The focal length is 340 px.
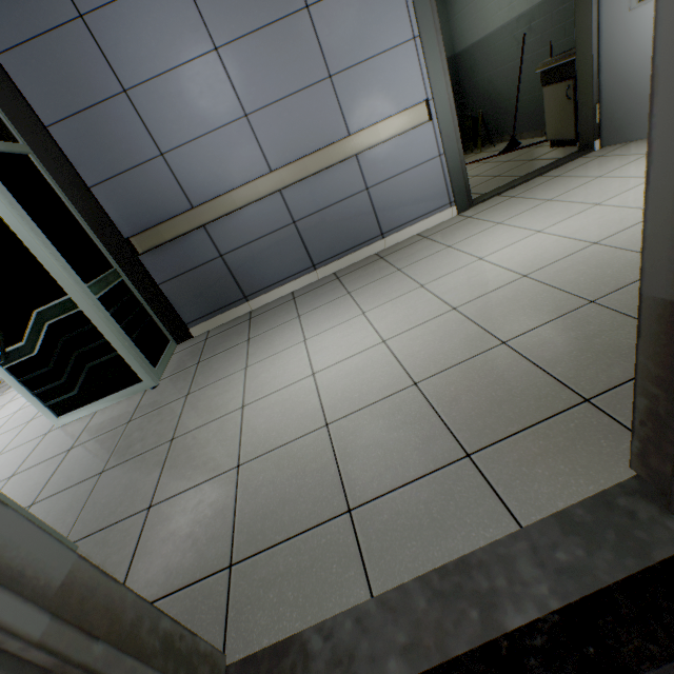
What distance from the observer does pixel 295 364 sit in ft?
7.73

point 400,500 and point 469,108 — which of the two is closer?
point 400,500

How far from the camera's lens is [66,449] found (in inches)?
104

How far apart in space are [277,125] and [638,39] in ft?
10.8

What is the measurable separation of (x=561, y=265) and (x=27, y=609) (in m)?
2.64

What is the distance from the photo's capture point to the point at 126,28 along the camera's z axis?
2582 mm

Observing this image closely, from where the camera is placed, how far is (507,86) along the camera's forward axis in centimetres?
547

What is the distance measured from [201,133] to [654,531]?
146 inches

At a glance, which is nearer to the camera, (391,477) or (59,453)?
(391,477)

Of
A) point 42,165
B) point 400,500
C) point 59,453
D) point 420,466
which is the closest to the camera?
point 400,500

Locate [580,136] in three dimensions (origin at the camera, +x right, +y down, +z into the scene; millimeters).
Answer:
(2740, -2255, 3787)

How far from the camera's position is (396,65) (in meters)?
3.03

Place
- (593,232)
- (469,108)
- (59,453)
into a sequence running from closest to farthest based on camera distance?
(593,232)
(59,453)
(469,108)

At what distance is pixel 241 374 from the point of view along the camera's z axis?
2.55 meters

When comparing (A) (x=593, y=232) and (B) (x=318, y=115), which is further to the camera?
(B) (x=318, y=115)

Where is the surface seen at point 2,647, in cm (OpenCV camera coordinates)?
(-56, 52, 56)

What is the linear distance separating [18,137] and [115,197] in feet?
2.38

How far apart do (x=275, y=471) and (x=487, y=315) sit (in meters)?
1.45

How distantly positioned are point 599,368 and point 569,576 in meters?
0.85

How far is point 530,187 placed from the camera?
353 centimetres

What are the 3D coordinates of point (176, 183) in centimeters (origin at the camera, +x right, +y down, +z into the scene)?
(-147, -140, 308)

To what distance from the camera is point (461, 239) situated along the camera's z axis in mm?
3080

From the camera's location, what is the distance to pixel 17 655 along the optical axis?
58 cm
